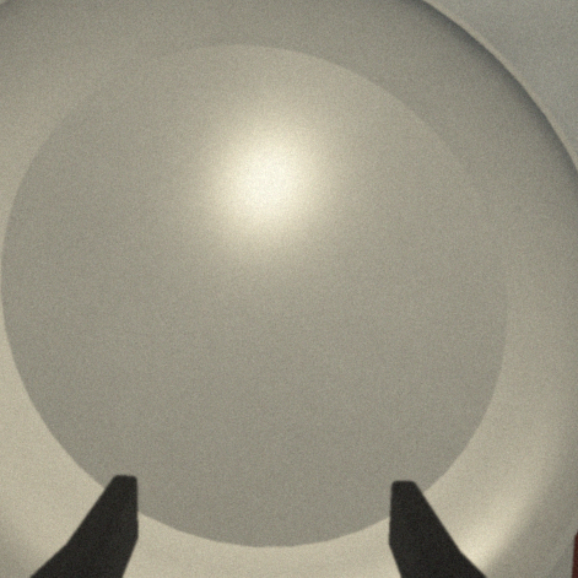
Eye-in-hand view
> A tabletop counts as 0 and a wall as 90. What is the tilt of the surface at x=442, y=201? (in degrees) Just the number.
0
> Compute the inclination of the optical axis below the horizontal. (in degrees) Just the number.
68
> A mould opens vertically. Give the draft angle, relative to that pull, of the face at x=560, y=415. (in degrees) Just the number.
64
